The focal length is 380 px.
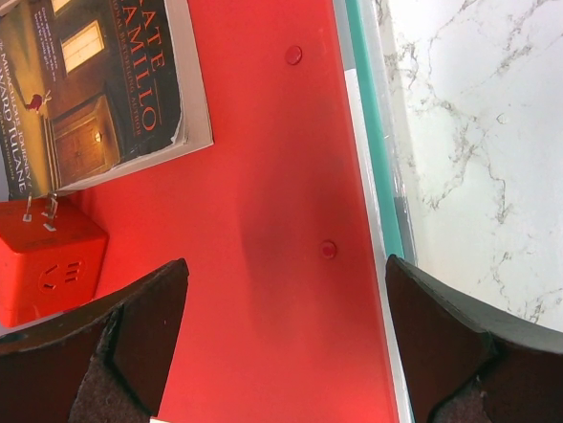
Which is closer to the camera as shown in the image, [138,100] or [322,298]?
[322,298]

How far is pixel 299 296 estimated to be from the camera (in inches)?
7.13

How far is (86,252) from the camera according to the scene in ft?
0.834

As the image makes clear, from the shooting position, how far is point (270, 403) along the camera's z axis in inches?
7.93

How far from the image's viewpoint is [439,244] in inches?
7.55

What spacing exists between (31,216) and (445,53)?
0.266 m

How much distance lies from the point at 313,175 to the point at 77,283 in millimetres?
193

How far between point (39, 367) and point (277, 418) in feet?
0.551

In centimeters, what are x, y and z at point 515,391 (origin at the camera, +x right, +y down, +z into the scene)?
(4.0, 3.1, 6.3)

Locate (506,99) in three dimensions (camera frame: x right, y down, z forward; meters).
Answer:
(0.106, -0.053, 0.174)

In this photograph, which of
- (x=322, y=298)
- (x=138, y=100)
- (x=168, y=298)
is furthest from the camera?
(x=138, y=100)

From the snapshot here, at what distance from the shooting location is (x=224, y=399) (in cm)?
22.2

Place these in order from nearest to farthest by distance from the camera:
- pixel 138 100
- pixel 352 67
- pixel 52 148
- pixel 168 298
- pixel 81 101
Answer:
pixel 168 298, pixel 352 67, pixel 138 100, pixel 81 101, pixel 52 148

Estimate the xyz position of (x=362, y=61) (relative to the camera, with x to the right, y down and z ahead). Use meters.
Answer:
(0.034, -0.062, 0.156)

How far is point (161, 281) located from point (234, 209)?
3.28 inches

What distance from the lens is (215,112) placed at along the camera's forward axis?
7.70 inches

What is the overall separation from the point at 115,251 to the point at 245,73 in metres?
0.158

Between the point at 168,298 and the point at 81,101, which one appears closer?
the point at 168,298

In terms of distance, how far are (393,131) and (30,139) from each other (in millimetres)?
250

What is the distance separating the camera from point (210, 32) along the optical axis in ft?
0.626

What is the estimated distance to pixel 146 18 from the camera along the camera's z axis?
7.60 inches

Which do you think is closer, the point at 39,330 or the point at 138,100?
the point at 39,330

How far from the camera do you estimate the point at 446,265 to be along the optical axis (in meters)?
0.191
